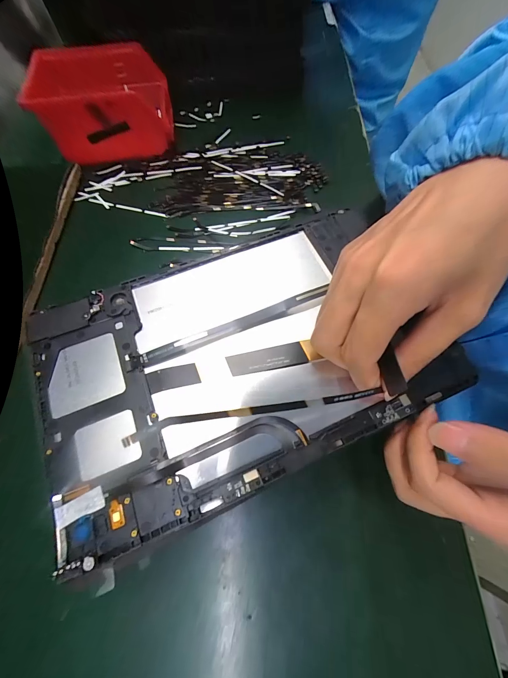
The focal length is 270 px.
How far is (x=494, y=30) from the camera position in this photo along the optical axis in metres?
0.212

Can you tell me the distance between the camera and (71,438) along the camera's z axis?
0.487ft

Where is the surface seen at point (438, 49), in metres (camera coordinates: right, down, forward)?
(0.474, -0.744, 0.706)

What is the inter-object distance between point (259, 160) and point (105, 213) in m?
0.196

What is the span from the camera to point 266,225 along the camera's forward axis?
0.303 metres

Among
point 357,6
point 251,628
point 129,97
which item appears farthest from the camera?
point 357,6

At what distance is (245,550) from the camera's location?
189mm

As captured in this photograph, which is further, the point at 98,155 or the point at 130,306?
the point at 98,155

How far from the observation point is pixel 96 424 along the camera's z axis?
152 mm

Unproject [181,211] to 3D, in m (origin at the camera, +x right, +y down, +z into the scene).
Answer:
(-0.082, -0.144, 0.310)

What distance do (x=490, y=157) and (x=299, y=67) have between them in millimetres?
482

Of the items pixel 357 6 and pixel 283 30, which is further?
pixel 357 6

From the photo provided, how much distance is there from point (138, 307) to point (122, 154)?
27.7 centimetres

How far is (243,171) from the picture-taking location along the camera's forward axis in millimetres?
329

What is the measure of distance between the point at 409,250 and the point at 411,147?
0.271 ft

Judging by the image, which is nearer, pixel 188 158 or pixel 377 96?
pixel 188 158

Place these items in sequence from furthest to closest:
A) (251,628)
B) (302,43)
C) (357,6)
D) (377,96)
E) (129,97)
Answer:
(377,96) > (357,6) > (302,43) > (129,97) > (251,628)

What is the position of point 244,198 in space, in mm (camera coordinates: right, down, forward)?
(-11, -161, 315)

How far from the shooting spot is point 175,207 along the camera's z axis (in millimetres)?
312

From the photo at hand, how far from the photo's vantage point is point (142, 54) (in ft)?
1.097

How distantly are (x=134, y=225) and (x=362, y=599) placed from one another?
382 millimetres

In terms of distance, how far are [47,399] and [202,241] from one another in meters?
0.205

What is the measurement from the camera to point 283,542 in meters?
0.193
